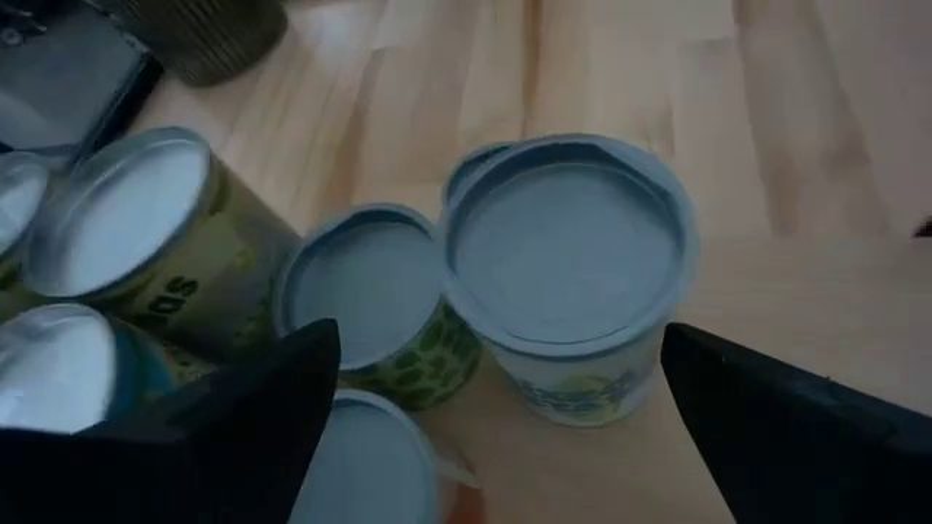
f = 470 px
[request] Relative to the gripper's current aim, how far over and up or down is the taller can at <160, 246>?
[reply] It needs 4.0 in left and 0.5 in up.
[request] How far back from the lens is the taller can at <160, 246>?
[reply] The depth is 5.5 in.
